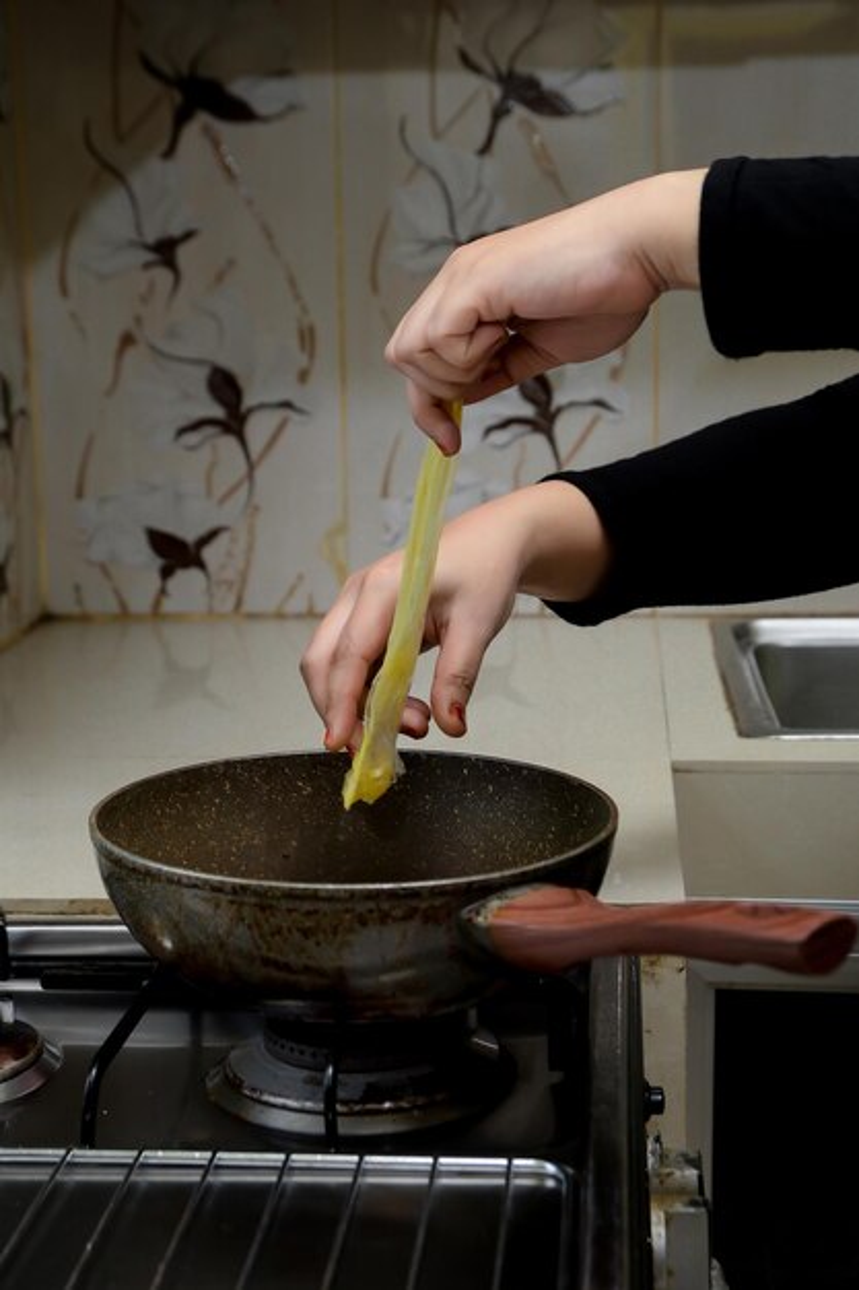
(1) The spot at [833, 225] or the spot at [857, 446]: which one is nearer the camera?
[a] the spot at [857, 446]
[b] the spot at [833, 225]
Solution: [b] the spot at [833, 225]
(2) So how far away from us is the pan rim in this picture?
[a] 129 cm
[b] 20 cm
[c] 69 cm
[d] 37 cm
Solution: [a] 129 cm
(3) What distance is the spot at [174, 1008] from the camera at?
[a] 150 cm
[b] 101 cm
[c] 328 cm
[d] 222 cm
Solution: [a] 150 cm
